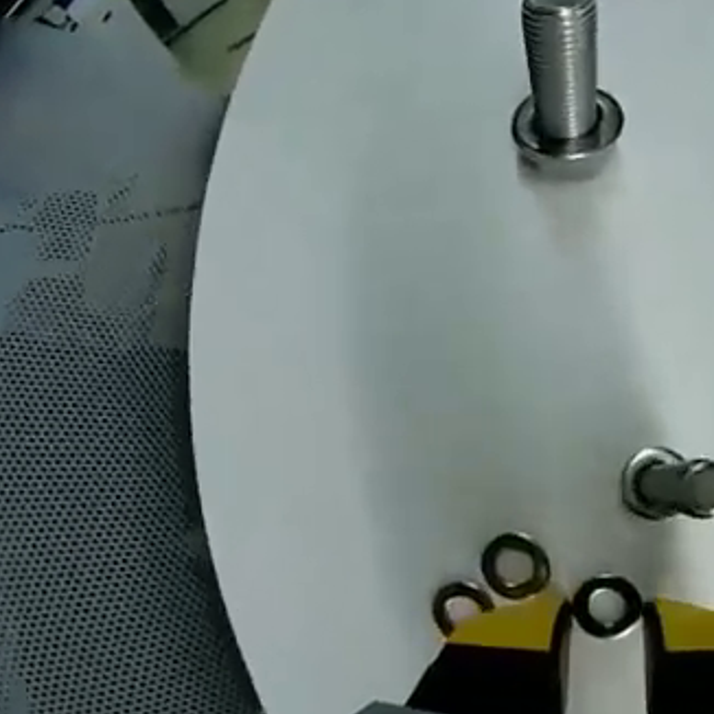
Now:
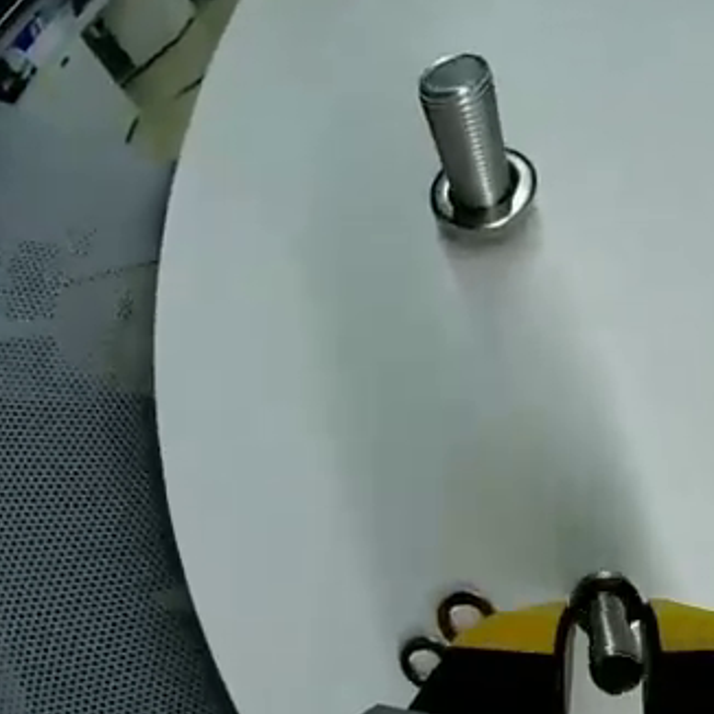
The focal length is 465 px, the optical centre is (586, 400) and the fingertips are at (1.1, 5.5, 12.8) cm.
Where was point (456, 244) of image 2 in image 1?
[534, 174]
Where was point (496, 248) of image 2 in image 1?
[573, 185]
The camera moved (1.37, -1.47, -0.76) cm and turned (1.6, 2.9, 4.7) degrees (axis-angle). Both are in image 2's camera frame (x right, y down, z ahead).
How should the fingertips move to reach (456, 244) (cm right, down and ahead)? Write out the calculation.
Match in image 1: (534, 174)
Lens distortion: too large to triangulate
Depth: about 15.4 cm
Right of the camera: about -4.6 cm
Down from the camera: about -5.6 cm
Offset = (right, down, depth) - fingertips = (-4.6, -5.6, 15.4) - (1.1, 5.5, 12.8) = (-5.7, -11.1, 2.6) cm
Would closing now pinch that exact spot? no
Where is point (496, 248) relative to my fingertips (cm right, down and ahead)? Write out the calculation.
Match in image 1: (573, 185)
Lens distortion: too large to triangulate
Depth: about 15.5 cm
Right of the camera: about -3.2 cm
Down from the camera: about -5.3 cm
Offset = (right, down, depth) - fingertips = (-3.2, -5.3, 15.5) - (1.1, 5.5, 12.8) = (-4.3, -10.8, 2.7) cm
Would closing now pinch that exact spot? no
